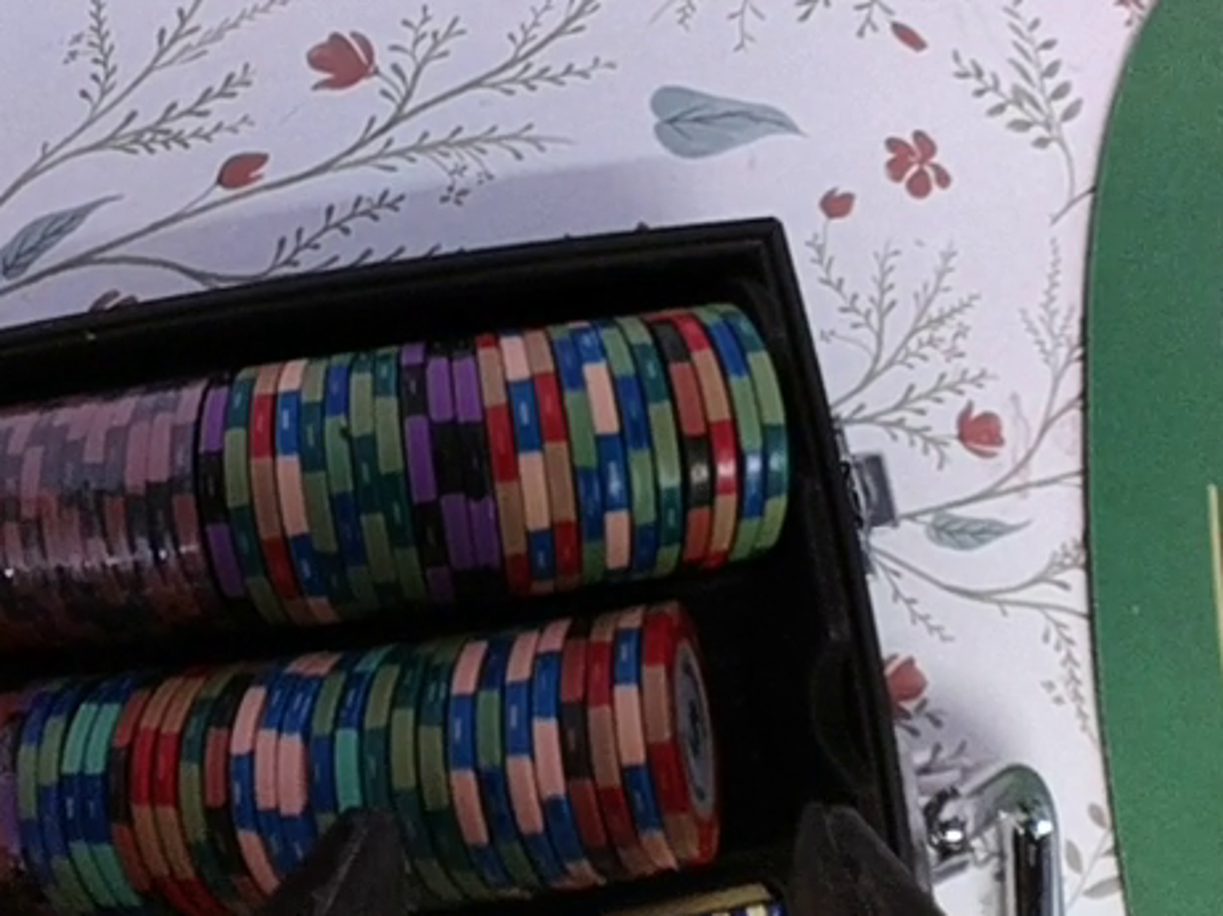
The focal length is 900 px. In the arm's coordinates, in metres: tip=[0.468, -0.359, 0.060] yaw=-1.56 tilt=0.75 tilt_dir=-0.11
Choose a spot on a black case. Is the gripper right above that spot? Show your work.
Black case: pixel (782, 618)
Where the gripper would land: (589, 832)
Error right in the image ≈ 0.029 m
Error up in the image ≈ 0.028 m
Image right, in the arm's axes = (cos(yaw), sin(yaw)) = (cos(-1.56), sin(-1.56)) = (0.011, -1.000)
Image up, in the arm's axes = (-sin(yaw), cos(yaw)) = (1.000, 0.011)
Move = error right × image right + error up × image up = 0.029 × (0.011, -1.000) + 0.028 × (1.000, 0.011) = (0.028, -0.029) m
New position = tip + move = (0.468, -0.359) + (0.028, -0.029) = (0.496, -0.388) m
Distance to move = √(0.028² + (-0.029)²) = 0.040 m
Lined up (within 0.02 m)? 0.040 ≥ 0.02, so no
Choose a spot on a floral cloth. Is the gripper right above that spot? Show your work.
Floral cloth: pixel (117, 35)
Where the gripper would land: (589, 832)
Error right in the image ≈ -0.106 m
Error up in the image ≈ 0.154 m
Image right, in the arm's axes = (cos(yaw), sin(yaw)) = (cos(-1.56), sin(-1.56)) = (0.011, -1.000)
Image up, in the arm's axes = (-sin(yaw), cos(yaw)) = (1.000, 0.011)
Move = error right × image right + error up × image up = -0.106 × (0.011, -1.000) + 0.154 × (1.000, 0.011) = (0.153, 0.108) m
New position = tip + move = (0.468, -0.359) + (0.153, 0.108) = (0.621, -0.251) m
Distance to move = √(0.153² + 0.108²) = 0.187 m
Lined up (within 0.02 m)? 0.187 ≥ 0.02, so no
